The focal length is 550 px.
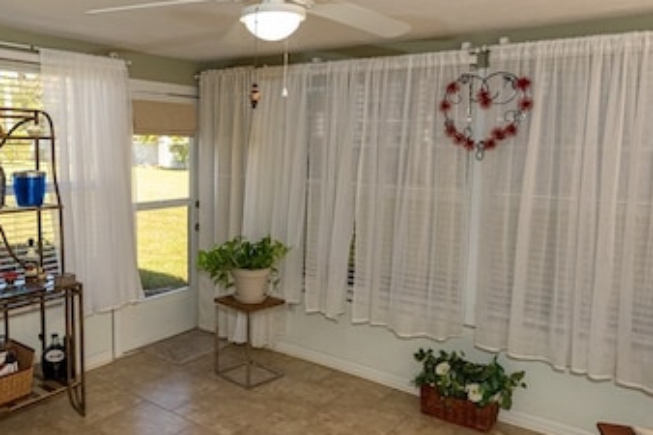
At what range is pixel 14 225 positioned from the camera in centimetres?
324

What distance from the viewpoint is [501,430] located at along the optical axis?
137 inches

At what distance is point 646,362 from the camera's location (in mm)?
3084

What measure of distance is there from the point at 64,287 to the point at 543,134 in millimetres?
2823

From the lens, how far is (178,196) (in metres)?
4.54

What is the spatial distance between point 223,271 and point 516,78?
2220 millimetres

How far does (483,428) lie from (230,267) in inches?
73.1

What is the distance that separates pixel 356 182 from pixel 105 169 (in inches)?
67.6

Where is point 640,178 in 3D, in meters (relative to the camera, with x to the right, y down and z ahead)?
(1.54, -0.20, 3.01)

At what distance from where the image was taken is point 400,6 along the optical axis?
2701 millimetres

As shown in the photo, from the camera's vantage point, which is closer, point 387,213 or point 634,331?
point 634,331

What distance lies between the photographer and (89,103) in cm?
347

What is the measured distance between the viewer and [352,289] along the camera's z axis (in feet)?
12.9

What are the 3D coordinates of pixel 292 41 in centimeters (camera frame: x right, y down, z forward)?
(-24, -116, 362)

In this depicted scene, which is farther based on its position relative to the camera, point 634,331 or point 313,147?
point 313,147

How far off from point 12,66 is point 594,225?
341 cm

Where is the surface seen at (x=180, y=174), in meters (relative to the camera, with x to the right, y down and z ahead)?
(-1.25, -0.36, 4.54)

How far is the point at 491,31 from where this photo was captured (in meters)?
3.38

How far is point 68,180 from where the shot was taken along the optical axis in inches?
134

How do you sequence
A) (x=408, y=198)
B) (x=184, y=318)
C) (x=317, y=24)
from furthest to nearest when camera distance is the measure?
(x=184, y=318) > (x=408, y=198) > (x=317, y=24)

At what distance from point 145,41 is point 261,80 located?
94cm

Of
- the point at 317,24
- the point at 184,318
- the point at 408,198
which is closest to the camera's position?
the point at 317,24
